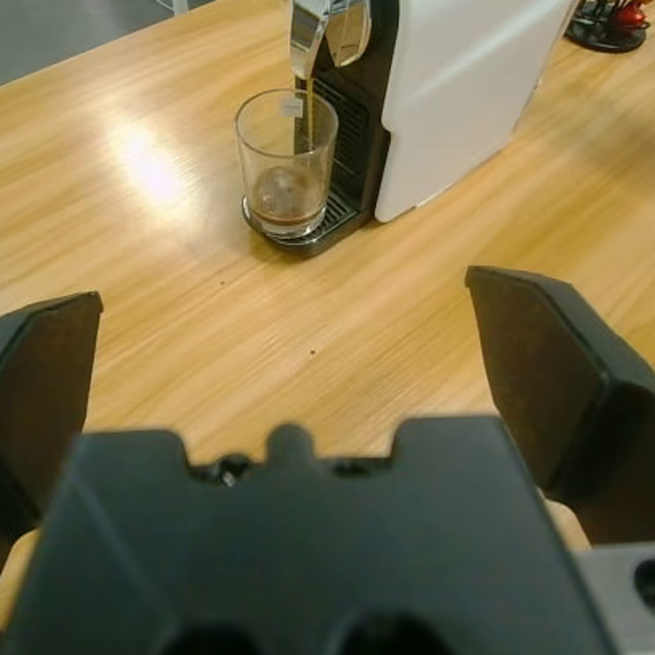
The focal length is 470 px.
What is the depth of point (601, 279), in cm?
38.7
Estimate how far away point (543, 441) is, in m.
0.09
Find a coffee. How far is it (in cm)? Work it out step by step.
Pixel: (287, 204)
Endpoints: (252, 189), (322, 204)
Size in pixels = √((322 − 252)² + (204 − 189)²) = 72 px
Real size ≈ 5.5 cm
Depth = focal length × real size ÷ size in pixels = 470 × 5.5 ÷ 72 = 35.9 cm
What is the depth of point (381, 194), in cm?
38.5
